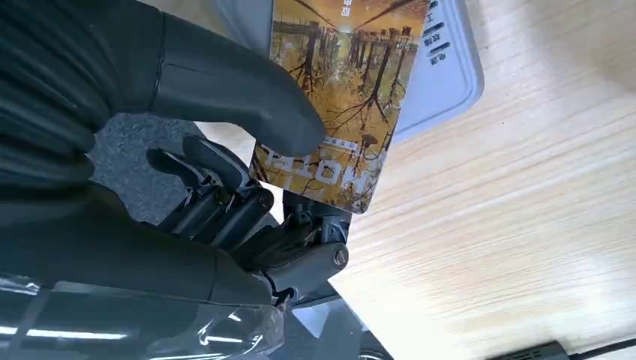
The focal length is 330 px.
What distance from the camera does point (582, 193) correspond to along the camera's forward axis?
0.652 ft

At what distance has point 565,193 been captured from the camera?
19.9cm

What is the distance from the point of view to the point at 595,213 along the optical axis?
0.206 meters

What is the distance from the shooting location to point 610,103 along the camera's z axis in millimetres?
165

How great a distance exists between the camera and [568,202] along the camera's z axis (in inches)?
7.98
